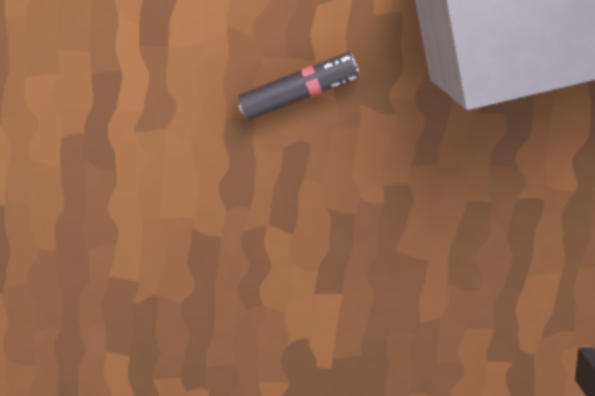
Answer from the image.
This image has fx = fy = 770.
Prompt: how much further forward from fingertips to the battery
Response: 17.1 cm

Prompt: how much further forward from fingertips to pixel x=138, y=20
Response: 17.9 cm

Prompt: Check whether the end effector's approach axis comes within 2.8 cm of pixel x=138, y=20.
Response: nope

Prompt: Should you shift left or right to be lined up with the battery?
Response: right

